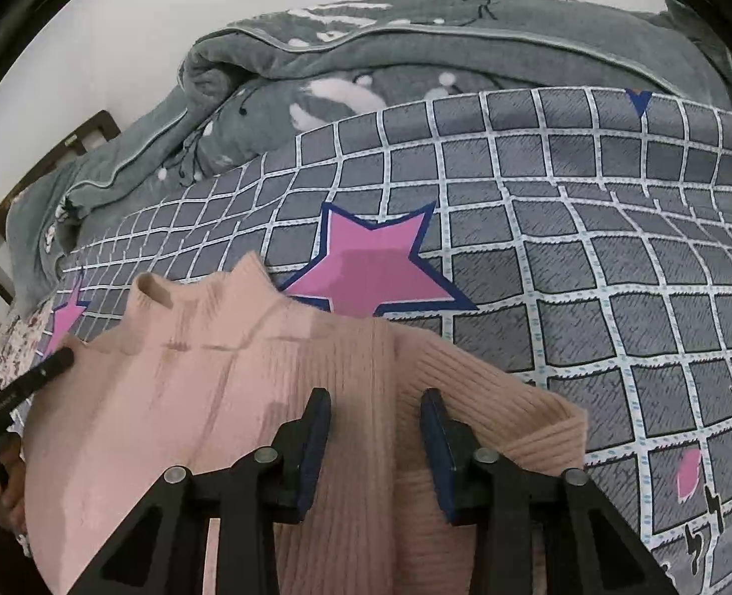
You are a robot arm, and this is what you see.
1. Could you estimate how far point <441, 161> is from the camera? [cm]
22 cm
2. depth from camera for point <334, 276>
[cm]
18 cm
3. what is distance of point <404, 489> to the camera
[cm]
9 cm
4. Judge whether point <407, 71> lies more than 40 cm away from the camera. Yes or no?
no
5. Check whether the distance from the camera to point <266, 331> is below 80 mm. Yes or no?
no
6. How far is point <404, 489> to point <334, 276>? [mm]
127 mm
